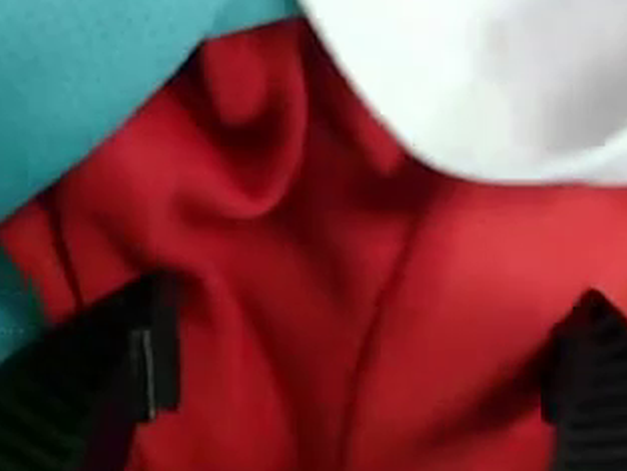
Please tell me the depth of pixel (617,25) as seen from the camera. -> About 4.9 inches
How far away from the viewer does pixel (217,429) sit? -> About 5.5 inches
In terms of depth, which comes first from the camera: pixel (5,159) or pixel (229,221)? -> Pixel (5,159)
